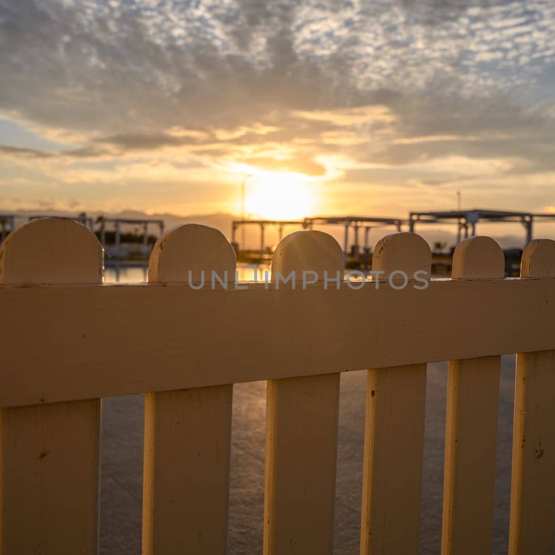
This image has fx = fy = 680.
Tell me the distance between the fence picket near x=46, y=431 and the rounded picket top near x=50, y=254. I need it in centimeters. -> 15.1 cm
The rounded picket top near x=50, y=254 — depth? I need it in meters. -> 0.575 m
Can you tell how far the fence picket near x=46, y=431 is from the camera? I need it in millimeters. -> 584 mm
